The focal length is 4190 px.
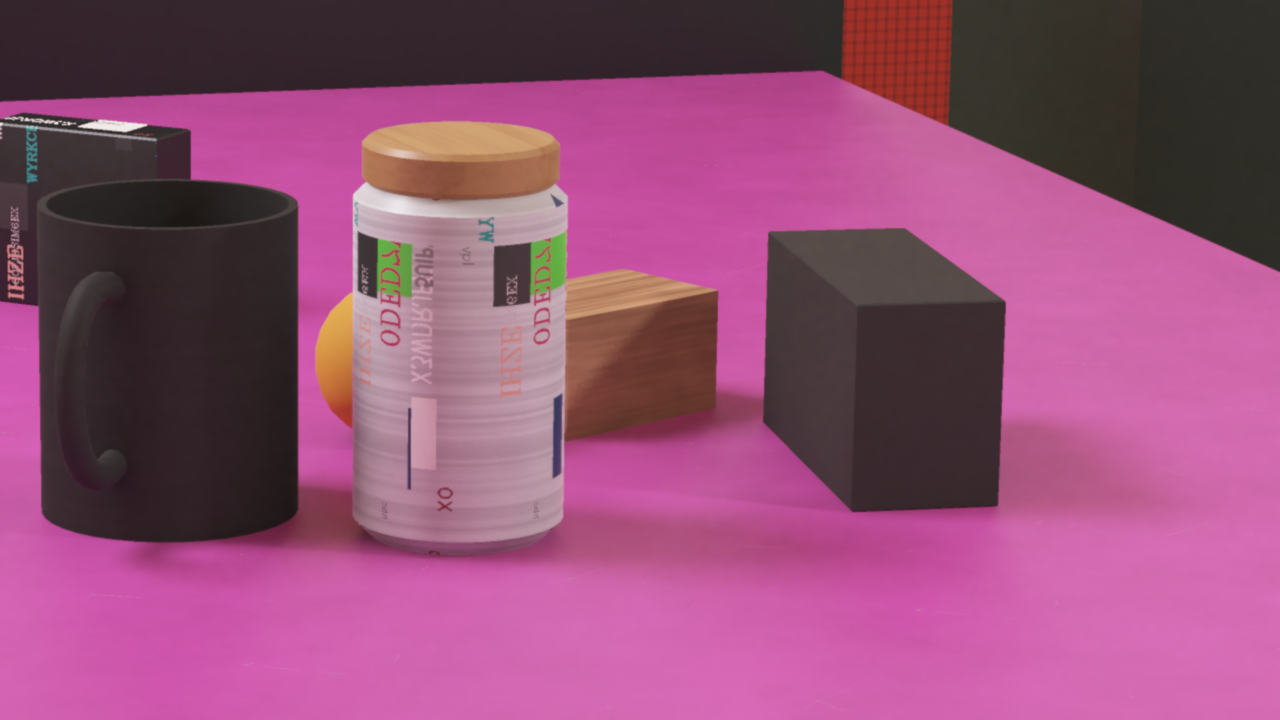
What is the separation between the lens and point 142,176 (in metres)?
1.720

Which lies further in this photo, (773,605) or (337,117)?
(337,117)

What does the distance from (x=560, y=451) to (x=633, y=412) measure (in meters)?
0.162

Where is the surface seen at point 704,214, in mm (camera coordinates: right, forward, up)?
(30, 1973, 68)

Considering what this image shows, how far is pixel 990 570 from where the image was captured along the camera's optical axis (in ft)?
4.567

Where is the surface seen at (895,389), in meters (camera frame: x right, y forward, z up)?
(0.089, 1.452, -0.010)

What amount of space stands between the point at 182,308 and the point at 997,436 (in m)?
0.290

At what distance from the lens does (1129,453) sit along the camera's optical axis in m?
1.547

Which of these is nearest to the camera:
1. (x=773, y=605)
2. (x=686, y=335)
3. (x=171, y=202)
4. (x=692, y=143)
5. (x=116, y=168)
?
(x=773, y=605)

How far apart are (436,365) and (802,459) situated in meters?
0.196

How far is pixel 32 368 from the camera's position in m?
1.646

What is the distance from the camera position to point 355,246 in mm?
1394

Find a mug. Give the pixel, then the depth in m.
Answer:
[168,359], 1.392 m

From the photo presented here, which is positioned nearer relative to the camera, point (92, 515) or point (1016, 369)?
point (92, 515)

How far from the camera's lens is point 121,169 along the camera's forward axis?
172.4 centimetres

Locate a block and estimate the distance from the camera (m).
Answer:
[884,368], 1.450 m

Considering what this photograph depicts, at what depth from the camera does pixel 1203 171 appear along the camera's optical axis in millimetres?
3762

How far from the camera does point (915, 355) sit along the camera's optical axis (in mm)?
1451

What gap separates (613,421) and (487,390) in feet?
0.620
